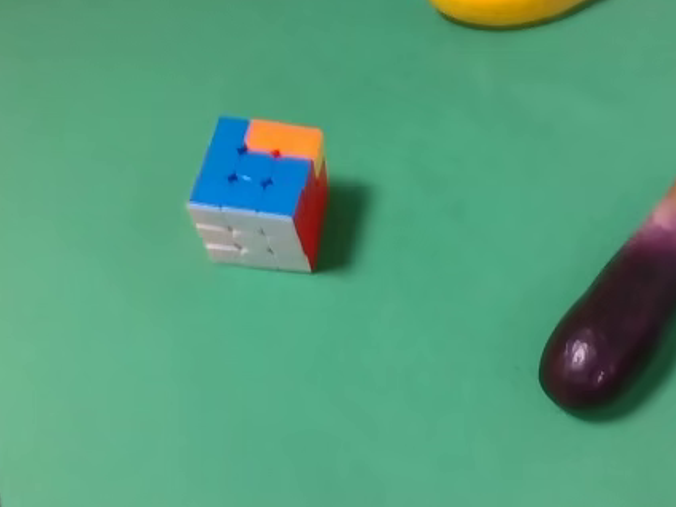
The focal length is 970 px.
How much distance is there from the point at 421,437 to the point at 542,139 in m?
0.19

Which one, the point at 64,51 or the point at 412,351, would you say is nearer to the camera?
the point at 412,351

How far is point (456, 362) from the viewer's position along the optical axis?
1.615 ft

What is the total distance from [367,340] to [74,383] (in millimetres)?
153

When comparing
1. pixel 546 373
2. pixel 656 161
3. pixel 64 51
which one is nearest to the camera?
pixel 546 373

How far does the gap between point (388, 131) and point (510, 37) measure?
0.10m

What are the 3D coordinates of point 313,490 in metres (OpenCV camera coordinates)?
(-0.012, 0.114, 0.466)

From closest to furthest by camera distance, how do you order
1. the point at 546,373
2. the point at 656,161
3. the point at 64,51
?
1. the point at 546,373
2. the point at 656,161
3. the point at 64,51

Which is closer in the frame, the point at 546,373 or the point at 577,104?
the point at 546,373

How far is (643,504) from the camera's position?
1.470 ft

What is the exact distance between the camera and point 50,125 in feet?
1.95

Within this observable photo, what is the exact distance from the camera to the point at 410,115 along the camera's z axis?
574mm

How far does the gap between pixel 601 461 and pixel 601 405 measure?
2.9cm

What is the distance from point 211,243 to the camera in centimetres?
51.8

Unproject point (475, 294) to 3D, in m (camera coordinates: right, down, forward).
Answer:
(0.073, 0.022, 0.511)

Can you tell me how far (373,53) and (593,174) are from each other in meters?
0.16

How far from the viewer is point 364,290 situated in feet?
1.70

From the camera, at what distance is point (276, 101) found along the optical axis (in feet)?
1.93

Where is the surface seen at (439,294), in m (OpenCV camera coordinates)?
(0.054, 0.022, 0.513)

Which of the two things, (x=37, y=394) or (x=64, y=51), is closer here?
(x=37, y=394)

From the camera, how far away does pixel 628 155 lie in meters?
0.55

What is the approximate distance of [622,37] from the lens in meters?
0.59

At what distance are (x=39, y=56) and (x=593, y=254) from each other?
1.198ft
